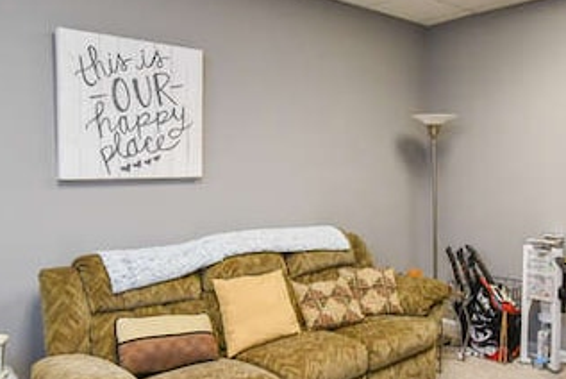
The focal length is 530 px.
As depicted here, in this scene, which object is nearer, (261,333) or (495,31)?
(261,333)

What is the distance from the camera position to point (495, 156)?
400 centimetres

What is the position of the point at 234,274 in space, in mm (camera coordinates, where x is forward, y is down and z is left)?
(3214, 489, 250)

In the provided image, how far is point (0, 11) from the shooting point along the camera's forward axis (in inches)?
113

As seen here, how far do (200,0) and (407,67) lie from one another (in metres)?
1.93

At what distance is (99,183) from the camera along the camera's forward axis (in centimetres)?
313

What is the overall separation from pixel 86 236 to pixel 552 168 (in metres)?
3.07

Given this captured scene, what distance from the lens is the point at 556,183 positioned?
11.7 ft

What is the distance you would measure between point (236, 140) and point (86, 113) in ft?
2.98

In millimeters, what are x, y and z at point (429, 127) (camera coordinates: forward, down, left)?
(4385, -535, -1271)

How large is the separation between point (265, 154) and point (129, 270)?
120 centimetres

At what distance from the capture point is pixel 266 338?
301 cm

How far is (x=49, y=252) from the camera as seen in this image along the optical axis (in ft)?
9.98

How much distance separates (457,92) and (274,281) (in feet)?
7.63

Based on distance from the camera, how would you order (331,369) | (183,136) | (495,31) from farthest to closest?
(495,31) > (183,136) > (331,369)

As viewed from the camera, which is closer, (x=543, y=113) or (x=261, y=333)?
(x=261, y=333)

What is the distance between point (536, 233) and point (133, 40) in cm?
302

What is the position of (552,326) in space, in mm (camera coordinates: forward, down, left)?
(3429, 966, -1890)

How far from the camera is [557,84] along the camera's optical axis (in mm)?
3533

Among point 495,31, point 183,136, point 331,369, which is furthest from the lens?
point 495,31

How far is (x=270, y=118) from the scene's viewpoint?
12.2 feet

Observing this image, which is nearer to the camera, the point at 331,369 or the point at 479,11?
the point at 331,369

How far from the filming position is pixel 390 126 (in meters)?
4.41
